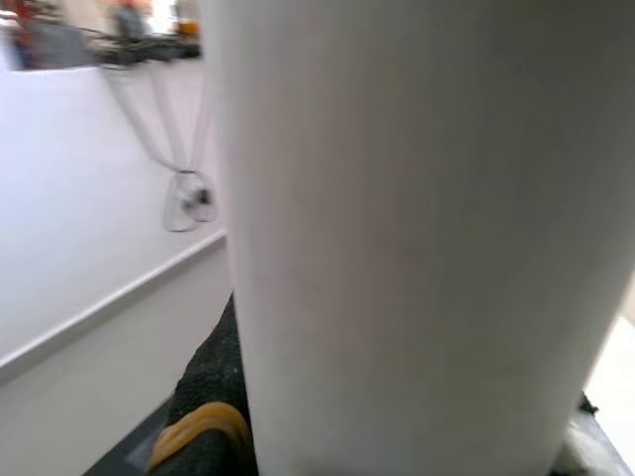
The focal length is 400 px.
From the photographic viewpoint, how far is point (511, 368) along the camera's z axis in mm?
52

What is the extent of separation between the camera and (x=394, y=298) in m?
0.050

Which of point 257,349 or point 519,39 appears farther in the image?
point 257,349

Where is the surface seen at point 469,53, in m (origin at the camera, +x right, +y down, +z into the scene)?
(0.015, -0.018, 0.040)

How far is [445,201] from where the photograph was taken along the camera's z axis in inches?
1.82

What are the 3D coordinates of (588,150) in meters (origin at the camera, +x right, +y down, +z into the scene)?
(0.030, -0.009, 0.044)

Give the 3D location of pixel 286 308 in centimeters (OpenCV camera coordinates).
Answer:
(-0.4, 1.1, 5.5)

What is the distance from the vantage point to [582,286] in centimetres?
4.9

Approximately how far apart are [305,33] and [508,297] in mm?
38

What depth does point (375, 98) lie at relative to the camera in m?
0.044

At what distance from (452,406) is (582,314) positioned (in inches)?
0.81

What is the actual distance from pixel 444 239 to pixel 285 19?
0.030 meters

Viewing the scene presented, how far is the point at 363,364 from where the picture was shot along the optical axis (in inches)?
2.07

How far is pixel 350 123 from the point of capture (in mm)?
45

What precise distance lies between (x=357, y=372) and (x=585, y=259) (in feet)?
0.103

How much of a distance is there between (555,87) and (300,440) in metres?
0.057

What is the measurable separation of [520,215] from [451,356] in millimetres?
19

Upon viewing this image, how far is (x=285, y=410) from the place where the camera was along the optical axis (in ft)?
0.193

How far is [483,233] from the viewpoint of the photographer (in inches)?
1.83
